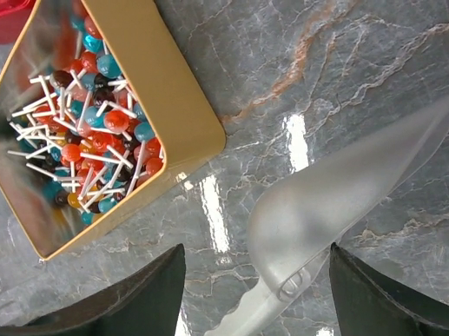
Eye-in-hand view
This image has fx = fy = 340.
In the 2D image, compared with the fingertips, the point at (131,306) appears lower.
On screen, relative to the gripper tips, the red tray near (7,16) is higher.
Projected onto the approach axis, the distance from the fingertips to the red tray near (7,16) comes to 13.5 centimeters.
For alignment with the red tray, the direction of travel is left.
